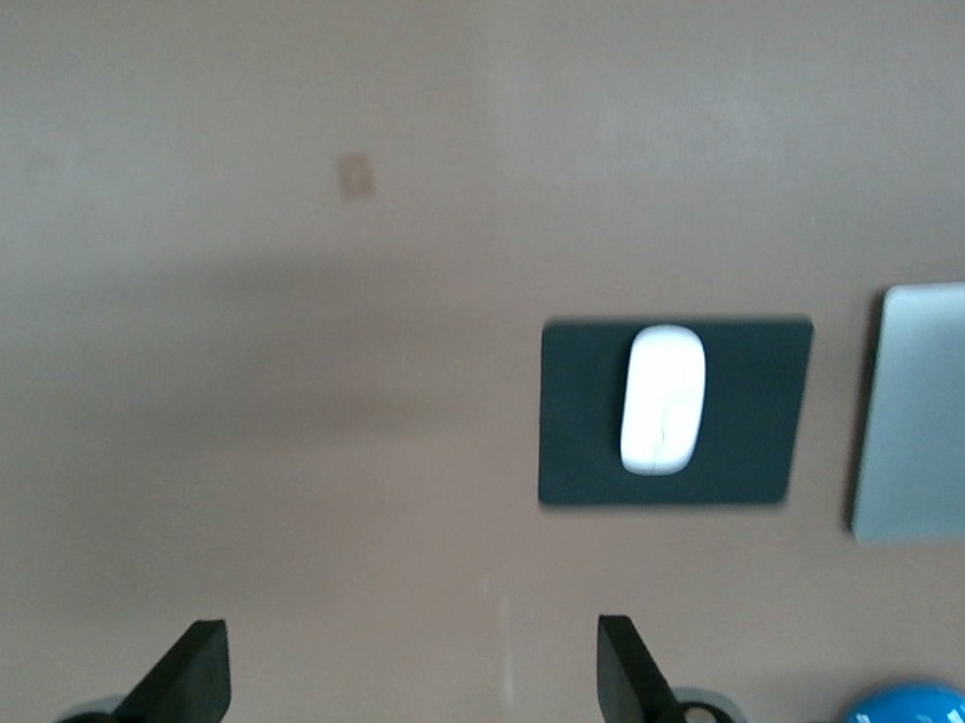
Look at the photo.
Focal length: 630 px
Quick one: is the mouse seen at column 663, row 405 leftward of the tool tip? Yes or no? No.
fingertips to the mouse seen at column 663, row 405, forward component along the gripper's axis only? 319 millimeters forward.
